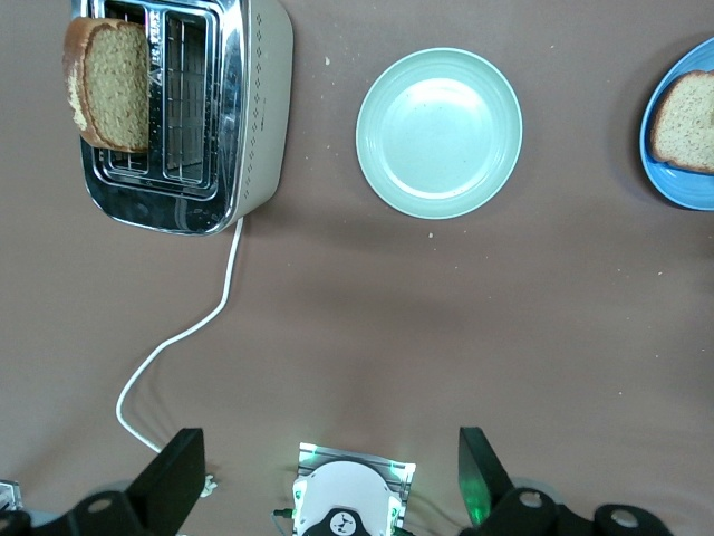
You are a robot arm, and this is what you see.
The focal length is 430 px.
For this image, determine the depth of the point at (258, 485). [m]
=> Depth: 0.764 m.
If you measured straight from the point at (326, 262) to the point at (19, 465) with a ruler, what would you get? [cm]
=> It comes to 71.6 cm.
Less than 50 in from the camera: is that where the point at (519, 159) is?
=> Yes
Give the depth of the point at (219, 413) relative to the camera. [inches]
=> I'd estimate 28.2 in.
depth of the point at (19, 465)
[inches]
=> The depth is 31.4 in.
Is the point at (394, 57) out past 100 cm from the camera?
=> No
